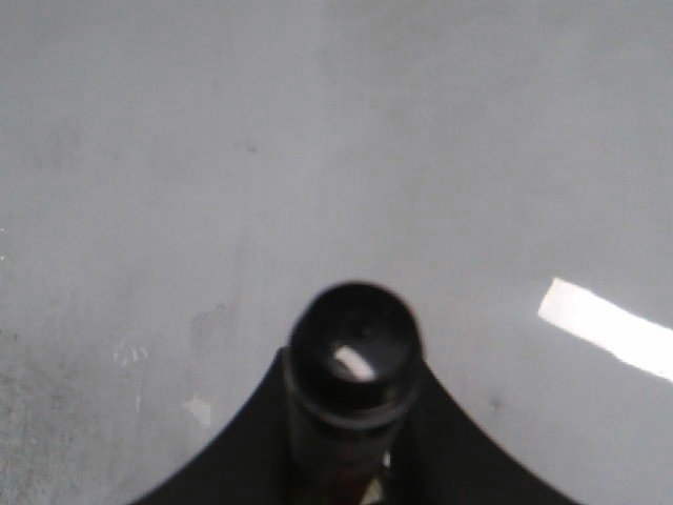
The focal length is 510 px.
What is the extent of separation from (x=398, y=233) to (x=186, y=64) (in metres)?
0.180

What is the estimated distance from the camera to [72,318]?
242mm

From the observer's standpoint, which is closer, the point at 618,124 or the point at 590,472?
the point at 590,472

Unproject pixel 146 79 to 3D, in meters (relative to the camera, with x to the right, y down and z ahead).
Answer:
(-0.118, -0.099, 0.316)

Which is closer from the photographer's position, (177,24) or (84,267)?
(84,267)

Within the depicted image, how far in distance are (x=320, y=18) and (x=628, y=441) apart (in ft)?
0.873

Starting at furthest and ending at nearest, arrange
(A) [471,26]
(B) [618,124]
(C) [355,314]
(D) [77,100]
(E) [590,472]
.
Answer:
(D) [77,100] > (A) [471,26] > (B) [618,124] > (E) [590,472] > (C) [355,314]

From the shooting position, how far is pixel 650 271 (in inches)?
7.85

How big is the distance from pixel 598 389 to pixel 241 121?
0.212 metres

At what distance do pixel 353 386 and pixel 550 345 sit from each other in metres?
0.153

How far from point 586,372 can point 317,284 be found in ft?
0.359

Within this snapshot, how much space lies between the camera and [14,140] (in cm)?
31.4

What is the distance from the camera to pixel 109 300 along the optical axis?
24.3cm

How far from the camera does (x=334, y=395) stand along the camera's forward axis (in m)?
0.064

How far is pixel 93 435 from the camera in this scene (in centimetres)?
21.2

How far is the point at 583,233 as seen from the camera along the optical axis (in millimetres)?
213

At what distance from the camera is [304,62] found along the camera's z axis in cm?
29.5

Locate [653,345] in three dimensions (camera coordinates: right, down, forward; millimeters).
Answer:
(112, 37, 186)

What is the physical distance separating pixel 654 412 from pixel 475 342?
62 millimetres

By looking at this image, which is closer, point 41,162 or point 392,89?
point 392,89

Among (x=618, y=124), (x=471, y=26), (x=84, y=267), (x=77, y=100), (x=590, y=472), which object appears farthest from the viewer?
(x=77, y=100)

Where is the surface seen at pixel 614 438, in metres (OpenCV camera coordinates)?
(0.092, 0.066, 0.174)

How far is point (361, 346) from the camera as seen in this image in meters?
0.063
